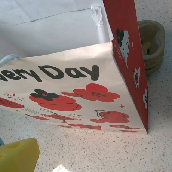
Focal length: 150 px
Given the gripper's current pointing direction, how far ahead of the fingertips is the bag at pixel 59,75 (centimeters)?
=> Around 2.8 cm to go.
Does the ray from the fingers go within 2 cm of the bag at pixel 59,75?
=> no
